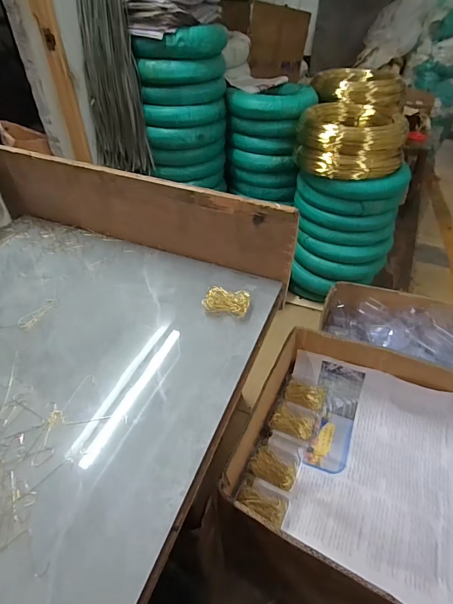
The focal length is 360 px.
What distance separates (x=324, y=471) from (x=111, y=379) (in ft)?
1.215

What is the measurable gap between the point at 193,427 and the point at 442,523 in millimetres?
408

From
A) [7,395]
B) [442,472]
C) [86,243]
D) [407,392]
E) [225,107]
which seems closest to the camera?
[7,395]

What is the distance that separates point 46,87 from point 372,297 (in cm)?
150.5

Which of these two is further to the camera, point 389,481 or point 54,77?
point 54,77

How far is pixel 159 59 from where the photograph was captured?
1399 mm

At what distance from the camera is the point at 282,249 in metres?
0.610

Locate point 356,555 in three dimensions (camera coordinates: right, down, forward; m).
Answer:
(0.185, 0.361, 0.510)

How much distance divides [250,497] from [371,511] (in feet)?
0.599

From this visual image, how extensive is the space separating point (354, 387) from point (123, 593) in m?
0.510

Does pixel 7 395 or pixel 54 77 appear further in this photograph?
pixel 54 77

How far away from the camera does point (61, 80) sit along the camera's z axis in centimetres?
137.0

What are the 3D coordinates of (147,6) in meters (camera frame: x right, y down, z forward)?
(-0.287, -1.077, 1.305)

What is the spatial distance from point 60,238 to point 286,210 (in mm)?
484

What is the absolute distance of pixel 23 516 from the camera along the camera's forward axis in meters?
0.368

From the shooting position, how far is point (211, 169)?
1.769m

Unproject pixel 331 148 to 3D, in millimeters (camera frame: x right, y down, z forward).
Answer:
(433, -631, 1471)

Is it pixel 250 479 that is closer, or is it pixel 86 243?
pixel 250 479

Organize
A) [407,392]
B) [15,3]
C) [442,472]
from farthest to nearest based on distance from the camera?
[15,3] → [407,392] → [442,472]

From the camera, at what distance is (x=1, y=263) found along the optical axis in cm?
67.2

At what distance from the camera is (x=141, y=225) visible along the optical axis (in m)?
0.701

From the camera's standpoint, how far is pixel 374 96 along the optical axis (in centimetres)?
171.7

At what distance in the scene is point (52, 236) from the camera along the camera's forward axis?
2.490 feet
